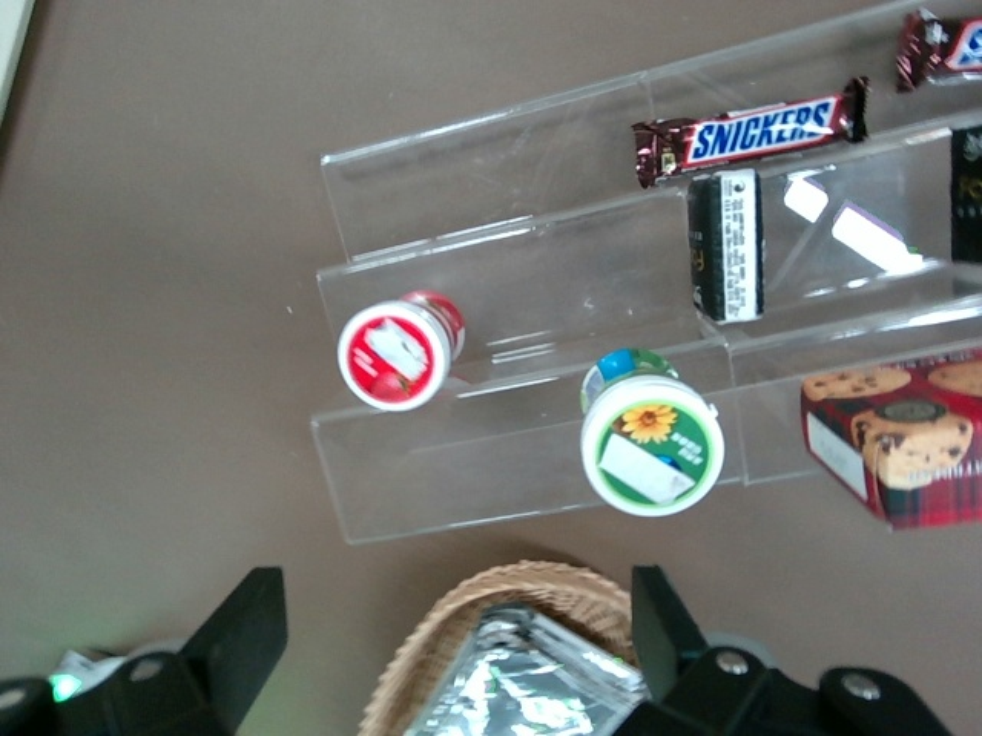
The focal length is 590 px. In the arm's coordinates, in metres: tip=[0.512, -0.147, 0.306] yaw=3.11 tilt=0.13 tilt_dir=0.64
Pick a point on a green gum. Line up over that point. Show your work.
Green gum: pixel (652, 439)
Spot straight below the gripper: (527, 356)
Error right in the picture ≈ 0.061 m
Error up in the picture ≈ 0.009 m, ignoring height (the point only appears below the landing spot because of the viewpoint)
Picture right, in the arm's axes = (cos(yaw), sin(yaw)) = (cos(3.11), sin(3.11)) = (-1.000, 0.032)
Picture up, in the arm's axes = (-sin(yaw), cos(yaw)) = (-0.032, -1.000)
Move = error right × picture right + error up × picture up = 0.061 × (-1.000, 0.032) + 0.009 × (-0.032, -1.000) = (-0.061, -0.007) m
Goal = tip + move = (0.512, -0.147) + (-0.061, -0.007) = (0.451, -0.154) m
Distance to move = √((-0.061)² + (-0.007)²) = 0.061 m
Lined up before the move (within 0.02 m)? 0.061 ≥ 0.02, so no
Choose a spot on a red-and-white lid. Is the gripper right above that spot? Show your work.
Red-and-white lid: pixel (396, 354)
Spot straight below the gripper: (527, 356)
Error right in the picture ≈ -0.056 m
Error up in the picture ≈ 0.031 m
Picture right, in the arm's axes = (cos(yaw), sin(yaw)) = (cos(3.11), sin(3.11)) = (-1.000, 0.032)
Picture up, in the arm's axes = (-sin(yaw), cos(yaw)) = (-0.032, -1.000)
Move = error right × picture right + error up × picture up = -0.056 × (-1.000, 0.032) + 0.031 × (-0.032, -1.000) = (0.055, -0.033) m
Goal = tip + move = (0.512, -0.147) + (0.055, -0.033) = (0.567, -0.180) m
Distance to move = √(0.055² + (-0.033)²) = 0.064 m
Lined up (within 0.02 m)? 0.064 ≥ 0.02, so no
